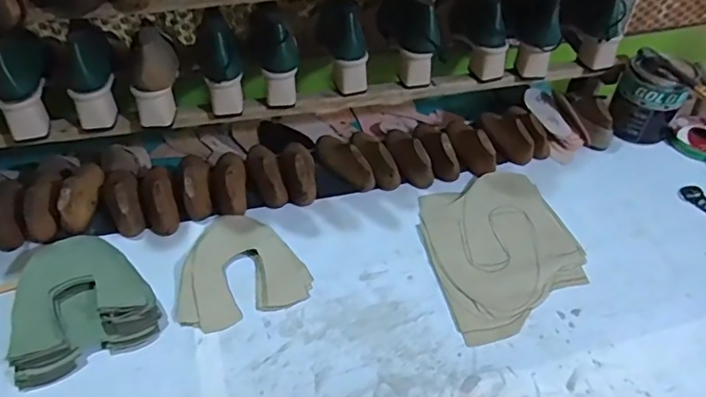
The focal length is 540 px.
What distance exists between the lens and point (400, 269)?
2.502 ft

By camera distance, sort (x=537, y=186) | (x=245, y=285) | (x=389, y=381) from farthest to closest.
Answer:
(x=537, y=186) → (x=245, y=285) → (x=389, y=381)

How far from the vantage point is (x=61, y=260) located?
717mm

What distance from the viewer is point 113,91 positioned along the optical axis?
811mm

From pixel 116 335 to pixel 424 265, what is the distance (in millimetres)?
417

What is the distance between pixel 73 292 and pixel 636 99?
0.92 metres

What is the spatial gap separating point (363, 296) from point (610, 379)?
32.5 centimetres

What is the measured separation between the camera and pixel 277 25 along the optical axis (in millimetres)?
778

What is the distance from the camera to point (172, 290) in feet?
2.37

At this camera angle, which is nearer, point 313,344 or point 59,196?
point 313,344

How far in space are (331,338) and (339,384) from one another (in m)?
0.06

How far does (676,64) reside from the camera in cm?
89.4

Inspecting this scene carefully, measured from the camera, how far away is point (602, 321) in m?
0.72

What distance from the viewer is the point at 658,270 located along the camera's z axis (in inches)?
30.51

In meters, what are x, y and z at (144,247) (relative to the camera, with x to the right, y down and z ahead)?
(-0.303, 0.071, 0.782)

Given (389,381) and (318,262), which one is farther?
(318,262)

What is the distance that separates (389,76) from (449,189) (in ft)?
0.78

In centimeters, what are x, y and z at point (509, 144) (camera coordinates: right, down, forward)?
(27.0, -9.3, 92.7)

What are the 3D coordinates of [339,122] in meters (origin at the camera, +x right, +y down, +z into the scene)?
(-0.031, -0.170, 1.209)

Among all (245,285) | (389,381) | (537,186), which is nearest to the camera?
(389,381)

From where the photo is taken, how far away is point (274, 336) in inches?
27.39

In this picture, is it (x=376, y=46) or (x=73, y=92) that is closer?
(x=73, y=92)

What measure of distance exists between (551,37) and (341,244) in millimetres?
481
